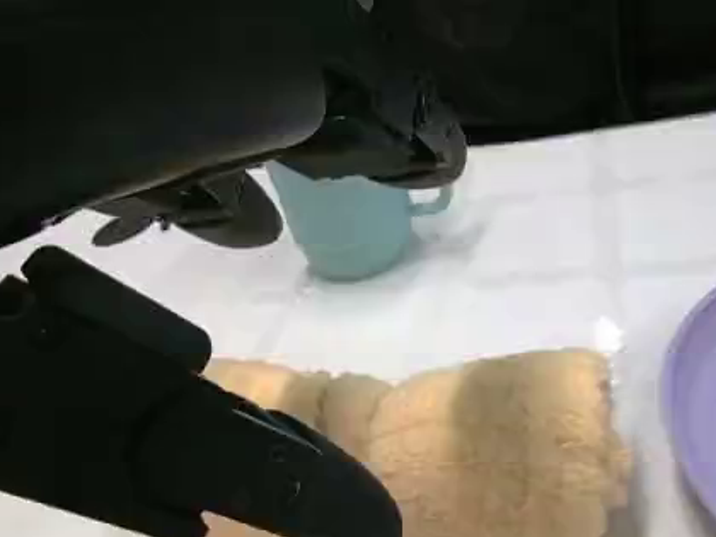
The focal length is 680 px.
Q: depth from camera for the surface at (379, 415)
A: 22.0 cm
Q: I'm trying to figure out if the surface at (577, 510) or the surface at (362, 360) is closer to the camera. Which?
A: the surface at (577, 510)
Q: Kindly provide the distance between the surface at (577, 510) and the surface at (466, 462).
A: 3.3 cm
